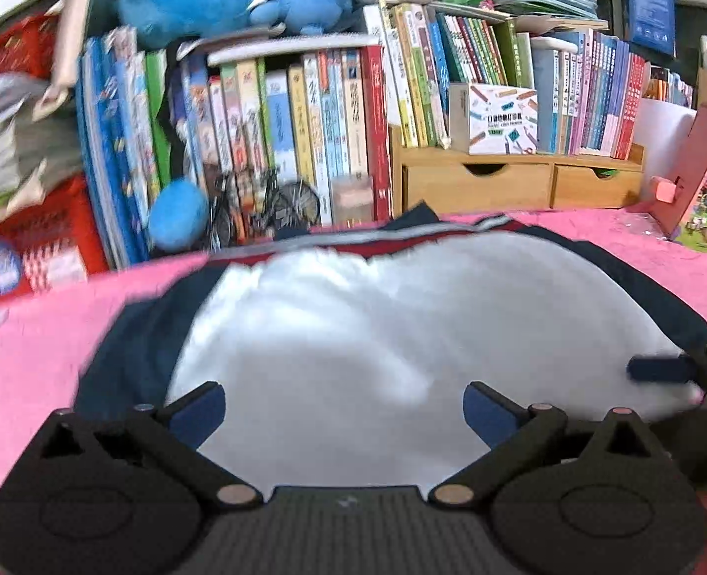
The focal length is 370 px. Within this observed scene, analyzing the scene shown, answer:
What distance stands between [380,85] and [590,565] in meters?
0.44

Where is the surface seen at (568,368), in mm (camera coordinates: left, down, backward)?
(-143, 53, -212)

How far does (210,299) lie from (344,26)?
14.38 inches

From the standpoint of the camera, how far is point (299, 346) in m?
0.23

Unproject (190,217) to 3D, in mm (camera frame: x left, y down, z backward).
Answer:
(172, -75, -363)

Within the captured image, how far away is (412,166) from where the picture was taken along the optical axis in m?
0.43

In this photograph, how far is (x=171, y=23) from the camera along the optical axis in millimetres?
297

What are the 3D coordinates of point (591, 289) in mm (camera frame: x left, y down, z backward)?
(-195, 0, -260)

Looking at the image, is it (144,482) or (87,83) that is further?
(87,83)

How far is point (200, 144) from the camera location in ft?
1.26

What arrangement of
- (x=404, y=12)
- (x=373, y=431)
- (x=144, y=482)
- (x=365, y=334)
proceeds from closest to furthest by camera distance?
(x=144, y=482)
(x=373, y=431)
(x=365, y=334)
(x=404, y=12)

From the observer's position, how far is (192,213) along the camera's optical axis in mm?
363

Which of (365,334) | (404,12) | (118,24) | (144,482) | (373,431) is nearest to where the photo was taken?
(144,482)

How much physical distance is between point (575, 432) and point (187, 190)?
1.292 feet

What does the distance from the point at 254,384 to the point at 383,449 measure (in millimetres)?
82

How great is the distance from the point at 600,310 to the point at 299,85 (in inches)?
15.56

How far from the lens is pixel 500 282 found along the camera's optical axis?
0.28 meters

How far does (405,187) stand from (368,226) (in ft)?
0.22

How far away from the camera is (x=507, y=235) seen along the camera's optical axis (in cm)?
32.0

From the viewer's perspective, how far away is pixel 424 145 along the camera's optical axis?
48.8 cm

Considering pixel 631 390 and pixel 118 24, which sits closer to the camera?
pixel 631 390

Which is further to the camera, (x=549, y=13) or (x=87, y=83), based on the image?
(x=549, y=13)

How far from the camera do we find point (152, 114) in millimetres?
335
